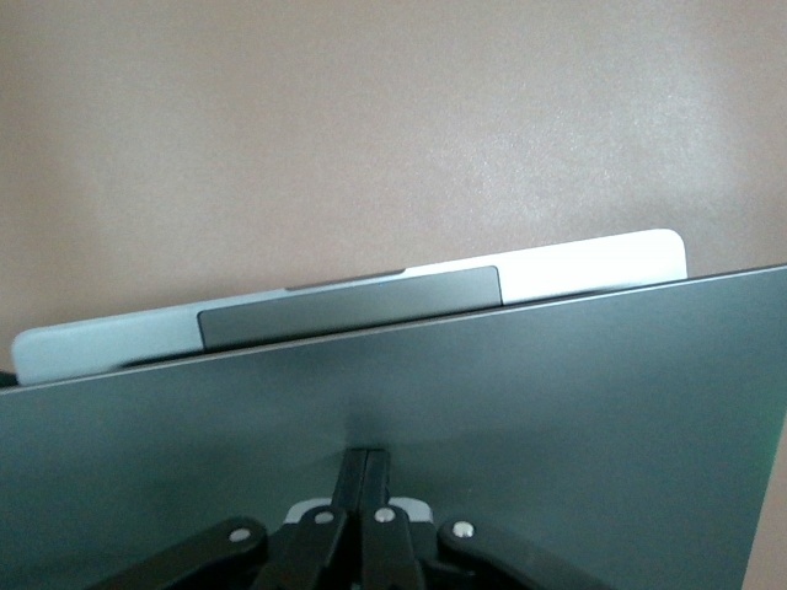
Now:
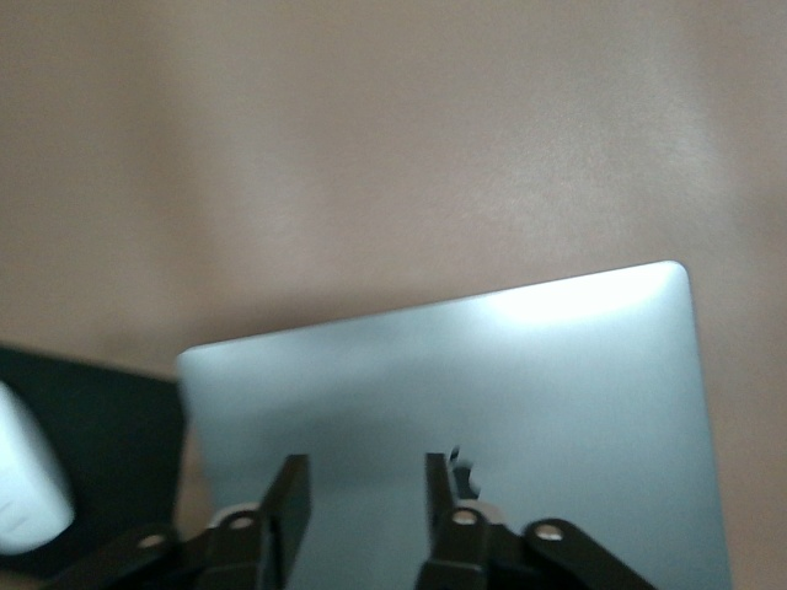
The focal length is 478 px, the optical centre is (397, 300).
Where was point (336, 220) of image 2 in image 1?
[238, 163]
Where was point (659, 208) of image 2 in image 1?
[652, 163]
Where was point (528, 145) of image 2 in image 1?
[492, 74]
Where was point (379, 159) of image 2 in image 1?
[297, 82]
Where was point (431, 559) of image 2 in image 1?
on the gripper
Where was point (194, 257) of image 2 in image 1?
[40, 206]
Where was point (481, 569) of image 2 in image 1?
on the gripper
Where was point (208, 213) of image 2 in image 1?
[59, 146]
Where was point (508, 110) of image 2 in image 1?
[468, 26]
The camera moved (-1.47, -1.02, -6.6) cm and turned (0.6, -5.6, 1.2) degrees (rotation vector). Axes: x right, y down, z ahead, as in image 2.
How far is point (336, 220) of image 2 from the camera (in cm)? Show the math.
Match in image 1: (238, 163)
Lens distortion: small
With the camera's turn undone = (238, 163) rotated by (-0.6, 5.6, -1.2) degrees = (286, 175)
Shift in x = 286 - 336 = -50 px
Pixels from centre = 286 - 397 = -111 px
Depth = (focal length * move right - pixels from centre * move ahead) / shift = (478 * (-1.47) - (-111) * (-6.6)) / (-50) = (-702.66 - 732.6) / (-50) = -1435.26 / (-50) = 28.7 cm
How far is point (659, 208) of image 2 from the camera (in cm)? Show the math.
Match in image 1: (652, 163)
Lens distortion: small
With the camera's turn undone = (652, 163) rotated by (-0.6, 5.6, -1.2) degrees = (711, 154)
Shift in y = 154 - 208 = -54 px
Pixels from centre = 154 - 300 = -146 px
Depth = (focal length * move down - pixels from centre * move ahead) / shift = (478 * (-1.02) - (-146) * (-6.6)) / (-54) = (-487.56 - 963.6) / (-54) = -1451.16 / (-54) = 26.9 cm
